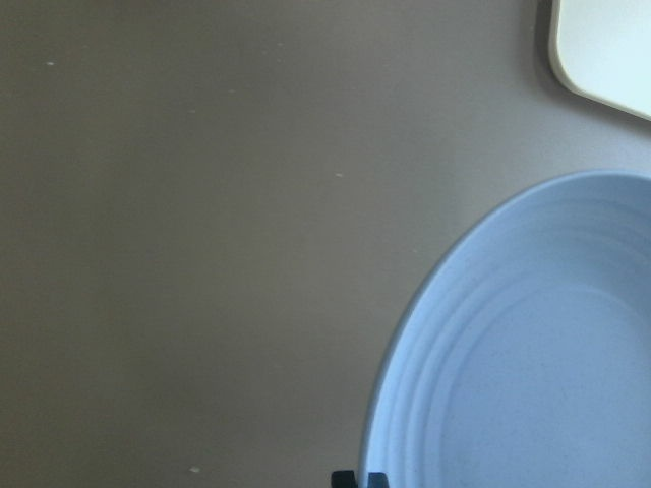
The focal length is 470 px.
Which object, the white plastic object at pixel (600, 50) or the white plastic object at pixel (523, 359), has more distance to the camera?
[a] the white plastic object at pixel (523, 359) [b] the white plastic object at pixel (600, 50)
[b]

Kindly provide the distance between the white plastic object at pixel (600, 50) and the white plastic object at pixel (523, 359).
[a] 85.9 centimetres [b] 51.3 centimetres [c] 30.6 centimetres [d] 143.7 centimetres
[c]

